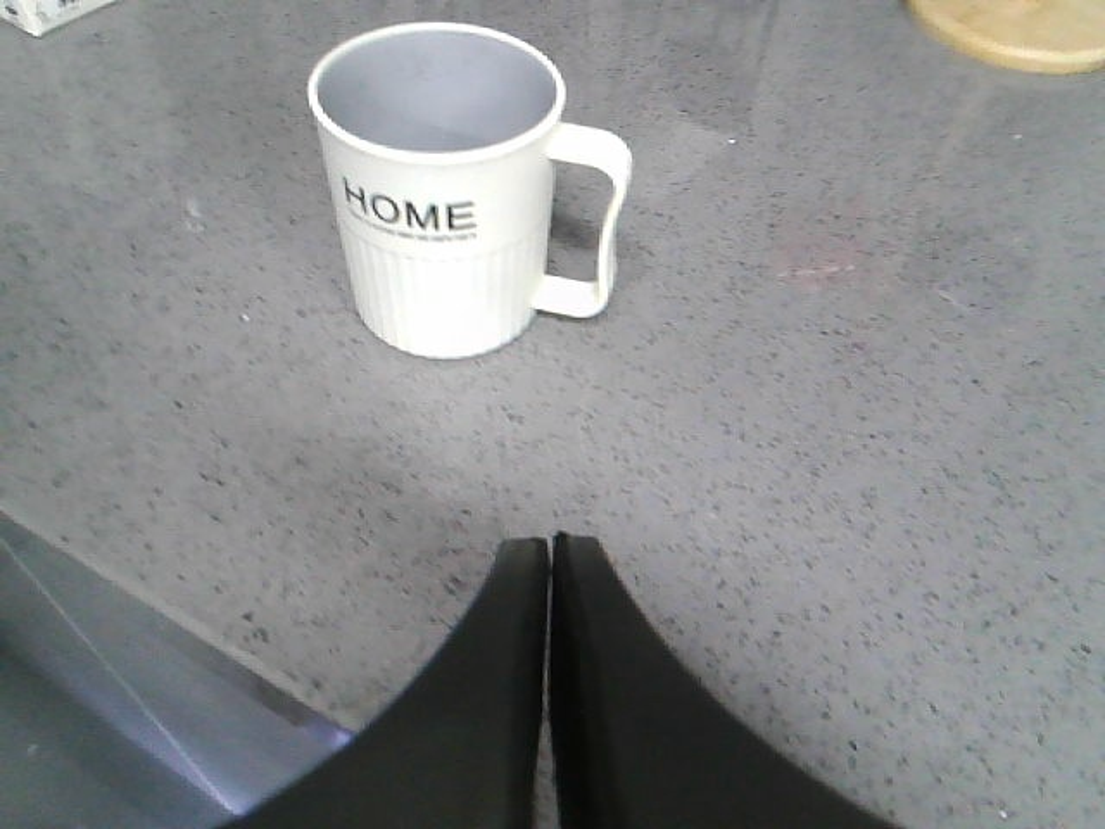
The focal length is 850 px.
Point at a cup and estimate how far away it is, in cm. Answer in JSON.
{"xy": [442, 133], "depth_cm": 34.0}
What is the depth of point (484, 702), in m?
0.074
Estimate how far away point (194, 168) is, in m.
0.396
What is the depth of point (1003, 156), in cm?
44.4
